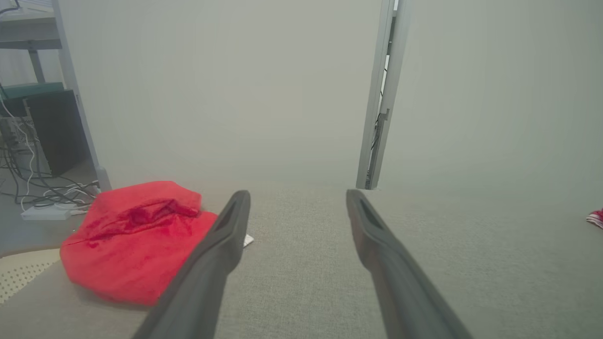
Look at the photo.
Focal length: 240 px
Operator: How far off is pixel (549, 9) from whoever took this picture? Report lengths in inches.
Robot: 22.6 inches
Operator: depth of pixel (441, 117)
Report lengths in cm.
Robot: 70.7 centimeters
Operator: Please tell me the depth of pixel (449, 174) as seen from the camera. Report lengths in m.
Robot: 0.763 meters
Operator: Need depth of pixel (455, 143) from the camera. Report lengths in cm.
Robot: 72.6 centimeters
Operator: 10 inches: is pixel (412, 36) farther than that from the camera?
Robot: yes
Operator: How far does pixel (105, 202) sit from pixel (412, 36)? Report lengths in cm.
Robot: 77.0 centimeters
